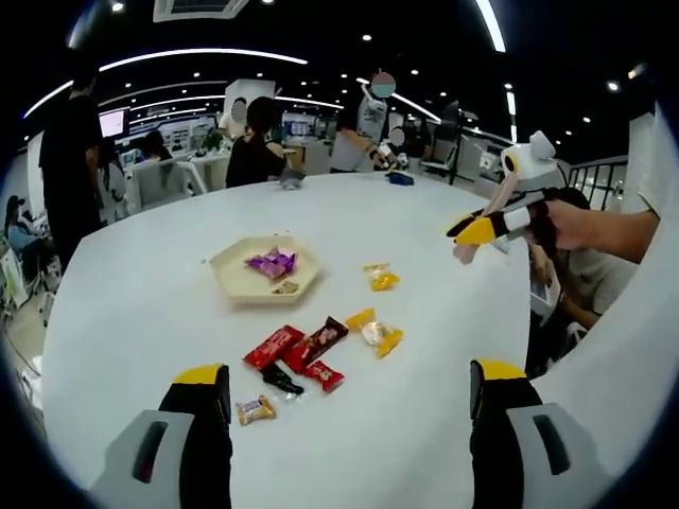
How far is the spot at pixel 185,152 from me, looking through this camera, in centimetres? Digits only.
408.2
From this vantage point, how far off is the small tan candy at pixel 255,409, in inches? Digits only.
7.2
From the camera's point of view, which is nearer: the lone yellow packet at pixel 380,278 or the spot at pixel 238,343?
spot at pixel 238,343
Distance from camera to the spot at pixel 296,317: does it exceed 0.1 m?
Yes
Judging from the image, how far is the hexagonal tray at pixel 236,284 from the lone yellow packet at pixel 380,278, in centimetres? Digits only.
25.9
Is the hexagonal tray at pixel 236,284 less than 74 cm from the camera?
Yes
